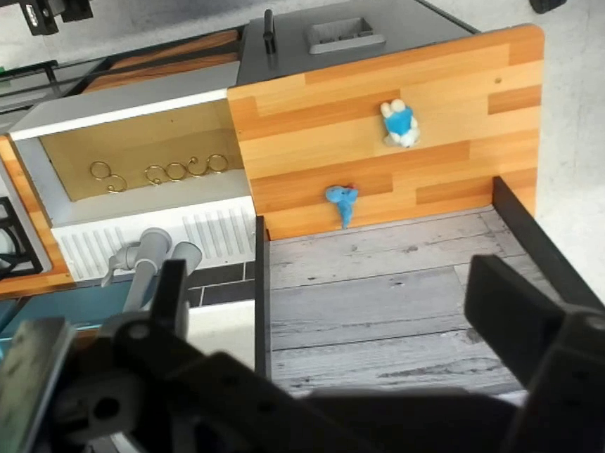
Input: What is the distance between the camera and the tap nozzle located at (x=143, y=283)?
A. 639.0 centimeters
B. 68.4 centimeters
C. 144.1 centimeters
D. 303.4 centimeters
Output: B
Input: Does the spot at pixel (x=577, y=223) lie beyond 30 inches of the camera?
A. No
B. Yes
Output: B
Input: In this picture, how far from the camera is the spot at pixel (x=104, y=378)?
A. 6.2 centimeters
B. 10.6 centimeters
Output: B
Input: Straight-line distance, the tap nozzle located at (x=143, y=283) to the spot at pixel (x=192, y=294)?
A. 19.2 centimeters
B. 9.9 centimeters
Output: B
